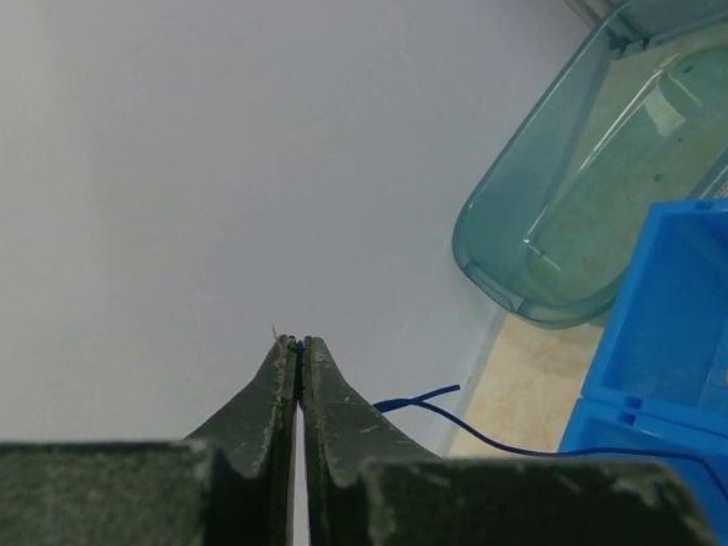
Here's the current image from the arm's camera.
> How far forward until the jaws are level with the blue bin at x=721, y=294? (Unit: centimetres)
Approximately 17.2 cm.
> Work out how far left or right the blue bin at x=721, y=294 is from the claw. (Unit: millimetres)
317 mm to the right, roughly.
